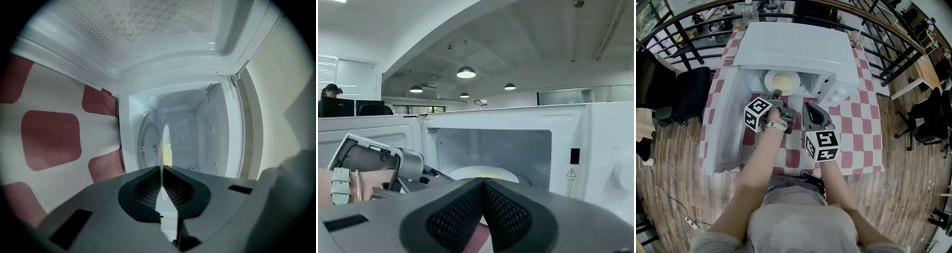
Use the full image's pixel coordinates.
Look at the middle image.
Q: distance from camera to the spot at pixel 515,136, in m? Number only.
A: 0.45
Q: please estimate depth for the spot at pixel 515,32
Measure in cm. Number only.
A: 307
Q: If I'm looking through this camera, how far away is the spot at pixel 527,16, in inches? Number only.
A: 95
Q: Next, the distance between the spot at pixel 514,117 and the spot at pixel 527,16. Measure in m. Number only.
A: 3.68
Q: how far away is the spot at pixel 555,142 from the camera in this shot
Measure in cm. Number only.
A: 16
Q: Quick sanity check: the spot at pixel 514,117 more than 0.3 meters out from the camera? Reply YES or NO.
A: NO
